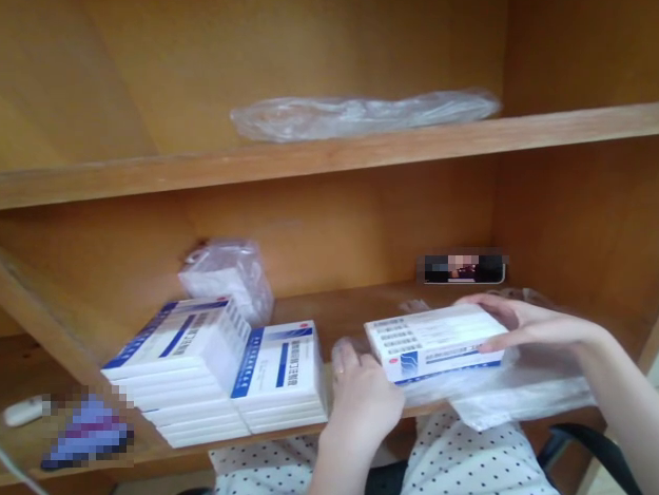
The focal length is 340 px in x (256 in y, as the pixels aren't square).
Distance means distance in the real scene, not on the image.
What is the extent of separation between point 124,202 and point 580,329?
1.646 feet

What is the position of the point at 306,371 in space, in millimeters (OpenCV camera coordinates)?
(-24, 166, 333)

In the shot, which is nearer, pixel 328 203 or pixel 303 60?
pixel 303 60

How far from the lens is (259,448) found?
463mm

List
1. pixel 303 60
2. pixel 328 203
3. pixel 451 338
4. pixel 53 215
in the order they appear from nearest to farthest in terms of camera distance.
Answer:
1. pixel 53 215
2. pixel 451 338
3. pixel 303 60
4. pixel 328 203

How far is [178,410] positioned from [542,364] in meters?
0.396

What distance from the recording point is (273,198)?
1.936 feet

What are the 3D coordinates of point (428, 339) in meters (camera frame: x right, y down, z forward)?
(0.105, 0.129, 0.344)

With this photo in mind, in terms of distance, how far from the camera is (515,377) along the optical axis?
0.348m

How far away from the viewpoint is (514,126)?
22.0cm

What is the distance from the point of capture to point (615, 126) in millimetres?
219

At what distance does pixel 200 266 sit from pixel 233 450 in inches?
13.91

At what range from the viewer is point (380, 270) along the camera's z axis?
659 mm

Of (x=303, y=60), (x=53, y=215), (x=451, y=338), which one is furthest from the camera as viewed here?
(x=303, y=60)

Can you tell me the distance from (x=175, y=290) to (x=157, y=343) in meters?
0.154

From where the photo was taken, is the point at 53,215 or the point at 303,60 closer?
the point at 53,215

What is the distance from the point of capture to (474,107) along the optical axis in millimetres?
289

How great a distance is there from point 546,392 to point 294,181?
512mm

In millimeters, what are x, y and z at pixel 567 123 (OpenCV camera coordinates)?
(151, -103, 219)

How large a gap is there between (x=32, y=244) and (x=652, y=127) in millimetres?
434

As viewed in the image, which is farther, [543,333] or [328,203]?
[328,203]

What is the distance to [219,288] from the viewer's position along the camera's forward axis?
0.489 meters

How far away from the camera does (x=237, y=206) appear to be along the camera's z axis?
1.923ft
